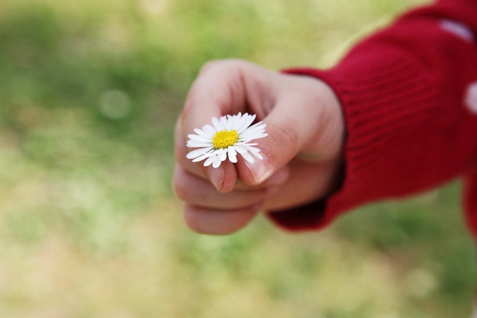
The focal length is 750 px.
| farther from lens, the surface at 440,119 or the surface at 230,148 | The surface at 440,119. |
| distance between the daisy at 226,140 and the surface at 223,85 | 4 cm. |
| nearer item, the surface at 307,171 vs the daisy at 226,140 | The daisy at 226,140. |
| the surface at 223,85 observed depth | 26 cm. |
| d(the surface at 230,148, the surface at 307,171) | 8 cm. |
